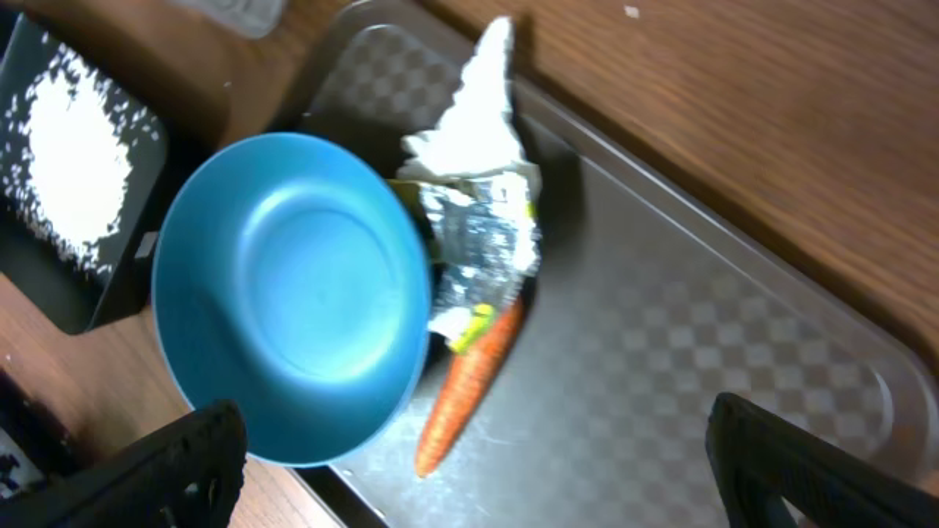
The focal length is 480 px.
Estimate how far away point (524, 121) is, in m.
0.285
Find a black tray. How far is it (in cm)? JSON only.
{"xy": [677, 317], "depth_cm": 26.4}
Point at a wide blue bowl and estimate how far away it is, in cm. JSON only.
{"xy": [291, 273], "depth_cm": 33.3}
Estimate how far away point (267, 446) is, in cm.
29.8
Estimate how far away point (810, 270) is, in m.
0.246
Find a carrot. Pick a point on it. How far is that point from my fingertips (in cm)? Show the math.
Where the fingertips would meet: pixel (464, 436), depth ≈ 9.5 cm
Carrot: pixel (474, 367), depth ≈ 27.4 cm
Ahead = object depth − fingertip depth = 27.4 − 9.5 = 17.9 cm
Right of the fingertips ≈ 0.6 cm
Down from the fingertips ≈ 2.6 cm
Distance = √(ahead² + right² + down²) = √(17.9² + 0.6² + 2.6²) = 18.1 cm
